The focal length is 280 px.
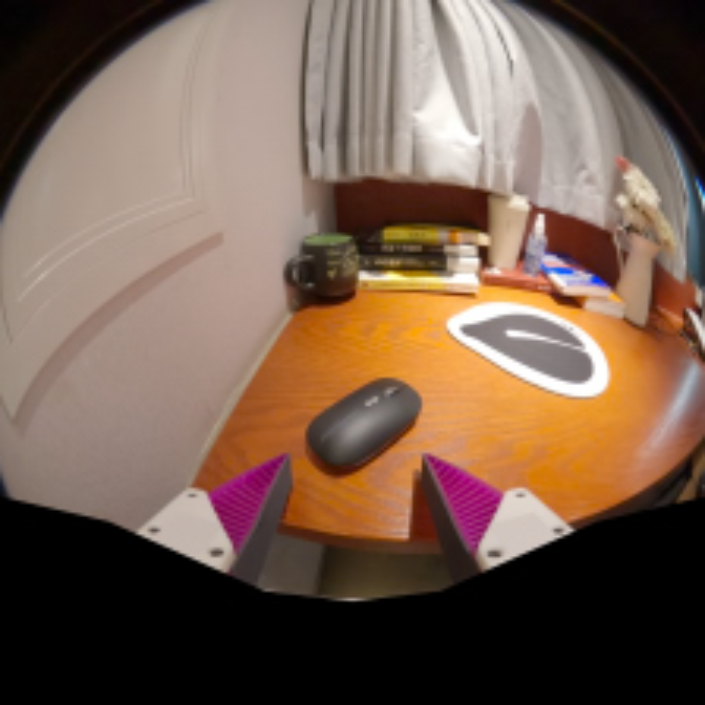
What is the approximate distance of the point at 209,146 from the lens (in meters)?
0.162

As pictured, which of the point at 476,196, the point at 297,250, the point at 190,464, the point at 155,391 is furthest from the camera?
the point at 476,196

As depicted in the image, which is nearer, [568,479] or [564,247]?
[568,479]

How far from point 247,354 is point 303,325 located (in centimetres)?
11.1

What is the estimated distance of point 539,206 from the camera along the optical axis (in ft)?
1.562

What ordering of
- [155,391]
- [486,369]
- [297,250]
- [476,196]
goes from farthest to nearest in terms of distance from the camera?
[476,196] → [297,250] → [486,369] → [155,391]

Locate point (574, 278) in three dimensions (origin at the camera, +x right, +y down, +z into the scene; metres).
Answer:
(0.457, -0.151, 0.411)

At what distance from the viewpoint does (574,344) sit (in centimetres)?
31.3

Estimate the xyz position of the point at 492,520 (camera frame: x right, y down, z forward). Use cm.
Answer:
(5.2, 6.3, 7.8)

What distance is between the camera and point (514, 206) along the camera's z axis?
0.402m

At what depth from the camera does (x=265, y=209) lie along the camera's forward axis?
11.61 inches

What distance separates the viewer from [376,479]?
0.196 metres

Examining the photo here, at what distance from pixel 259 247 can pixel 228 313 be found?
9.8 centimetres

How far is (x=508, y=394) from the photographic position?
0.840 feet

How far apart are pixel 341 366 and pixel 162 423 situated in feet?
0.652

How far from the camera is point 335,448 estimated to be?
19.4cm

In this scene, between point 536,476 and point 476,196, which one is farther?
point 476,196

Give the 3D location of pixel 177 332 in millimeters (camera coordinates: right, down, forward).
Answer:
(-135, -15, 181)

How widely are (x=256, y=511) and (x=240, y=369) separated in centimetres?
21.3

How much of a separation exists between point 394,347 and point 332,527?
0.728ft

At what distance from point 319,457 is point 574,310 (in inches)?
20.99

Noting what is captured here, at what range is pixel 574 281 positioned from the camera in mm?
400

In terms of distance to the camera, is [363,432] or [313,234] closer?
[363,432]
